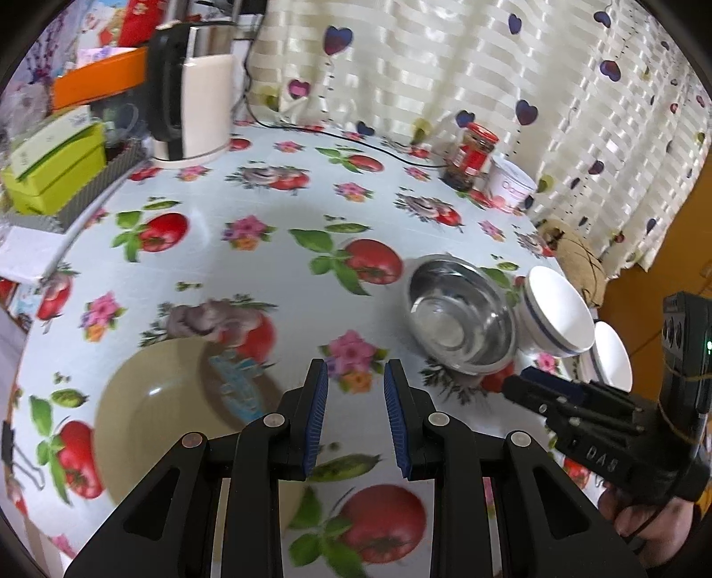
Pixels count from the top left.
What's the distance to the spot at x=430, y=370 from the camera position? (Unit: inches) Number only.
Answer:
9.1
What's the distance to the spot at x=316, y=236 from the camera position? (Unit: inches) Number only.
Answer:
11.7
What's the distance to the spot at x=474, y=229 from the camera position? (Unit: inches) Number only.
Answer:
15.8
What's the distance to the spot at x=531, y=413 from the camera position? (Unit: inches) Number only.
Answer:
8.9
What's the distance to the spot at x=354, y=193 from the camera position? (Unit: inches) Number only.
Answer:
14.5
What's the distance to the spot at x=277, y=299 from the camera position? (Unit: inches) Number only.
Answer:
9.3
